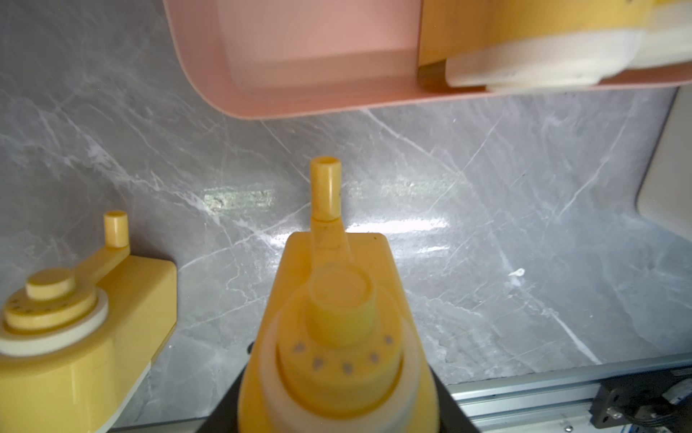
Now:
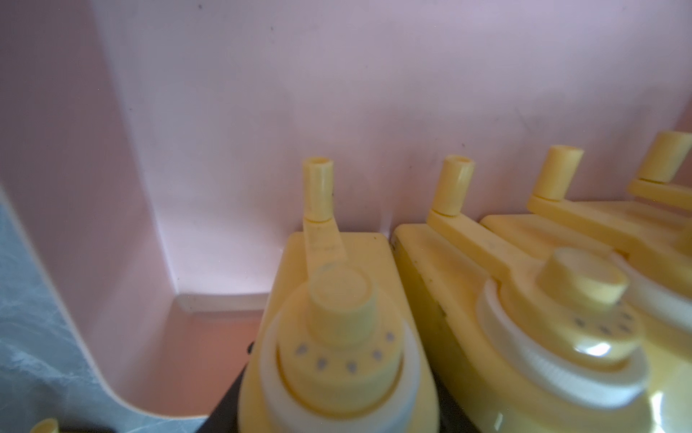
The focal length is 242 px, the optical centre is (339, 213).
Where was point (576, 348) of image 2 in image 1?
out of view
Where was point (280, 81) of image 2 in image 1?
out of view
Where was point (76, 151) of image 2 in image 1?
out of view
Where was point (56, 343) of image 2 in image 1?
[126, 133]
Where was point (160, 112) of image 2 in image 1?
out of view
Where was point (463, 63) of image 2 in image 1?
out of view
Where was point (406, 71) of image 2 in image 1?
out of view
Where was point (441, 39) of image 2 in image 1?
out of view
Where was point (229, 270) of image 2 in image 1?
[277, 30]
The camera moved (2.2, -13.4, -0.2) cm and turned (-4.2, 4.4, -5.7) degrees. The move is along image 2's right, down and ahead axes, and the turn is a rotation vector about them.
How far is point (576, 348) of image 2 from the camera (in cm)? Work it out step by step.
Match in image 1: out of view, so can't triangulate
Depth ≈ 5.4 cm
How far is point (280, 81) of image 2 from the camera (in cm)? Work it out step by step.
Match in image 1: out of view, so can't triangulate
Depth ≈ 9.2 cm
